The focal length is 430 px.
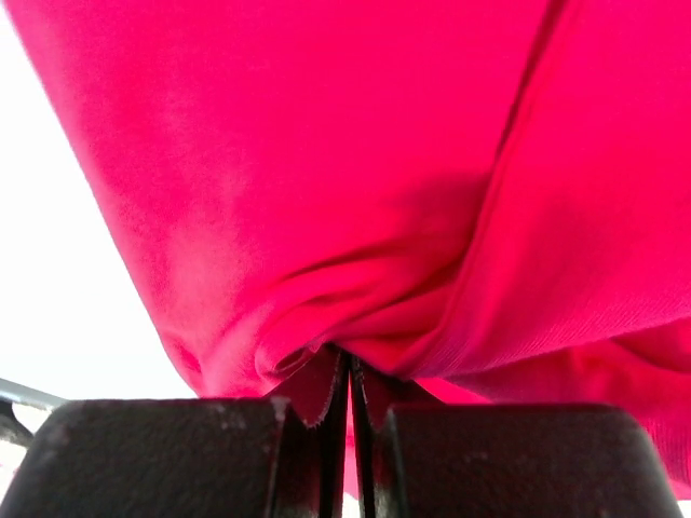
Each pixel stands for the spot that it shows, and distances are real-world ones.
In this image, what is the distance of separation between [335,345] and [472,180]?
0.183ft

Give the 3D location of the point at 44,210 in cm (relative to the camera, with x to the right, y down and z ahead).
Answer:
(-10.3, -1.8, 14.0)

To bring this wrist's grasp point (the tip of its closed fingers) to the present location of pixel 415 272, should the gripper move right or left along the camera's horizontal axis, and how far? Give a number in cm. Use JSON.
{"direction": "right", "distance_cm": 1.8}

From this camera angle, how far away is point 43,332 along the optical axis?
0.684 feet

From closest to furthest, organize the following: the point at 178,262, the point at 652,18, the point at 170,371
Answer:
the point at 652,18 → the point at 178,262 → the point at 170,371

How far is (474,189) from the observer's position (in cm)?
10.6

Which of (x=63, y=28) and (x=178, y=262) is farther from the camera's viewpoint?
(x=178, y=262)

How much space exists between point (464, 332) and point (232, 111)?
8.2 cm

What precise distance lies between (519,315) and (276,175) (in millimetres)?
74

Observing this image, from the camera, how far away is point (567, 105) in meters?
0.09

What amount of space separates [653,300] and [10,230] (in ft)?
0.68

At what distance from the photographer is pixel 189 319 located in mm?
145

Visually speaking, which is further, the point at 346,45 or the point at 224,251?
the point at 224,251

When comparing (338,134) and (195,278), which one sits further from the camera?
(195,278)

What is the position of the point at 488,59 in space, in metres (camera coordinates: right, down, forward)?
(0.028, -0.043, 0.087)

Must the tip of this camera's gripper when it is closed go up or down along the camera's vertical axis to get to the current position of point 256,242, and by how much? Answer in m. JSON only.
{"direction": "up", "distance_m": 0.024}

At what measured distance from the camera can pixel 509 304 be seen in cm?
11.3

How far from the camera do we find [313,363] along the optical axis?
103 mm

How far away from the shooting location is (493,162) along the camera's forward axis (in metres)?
0.10

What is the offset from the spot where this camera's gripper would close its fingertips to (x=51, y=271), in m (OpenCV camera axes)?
(-0.119, -0.016, 0.017)

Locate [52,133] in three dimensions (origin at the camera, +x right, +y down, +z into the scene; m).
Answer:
(-0.083, -0.036, 0.115)

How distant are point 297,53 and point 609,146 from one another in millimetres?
72

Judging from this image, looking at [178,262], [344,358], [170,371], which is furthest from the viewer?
[170,371]

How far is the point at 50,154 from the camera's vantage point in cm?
12.2

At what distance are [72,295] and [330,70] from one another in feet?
0.49

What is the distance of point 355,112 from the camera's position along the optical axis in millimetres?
97

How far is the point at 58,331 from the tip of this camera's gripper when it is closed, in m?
0.15
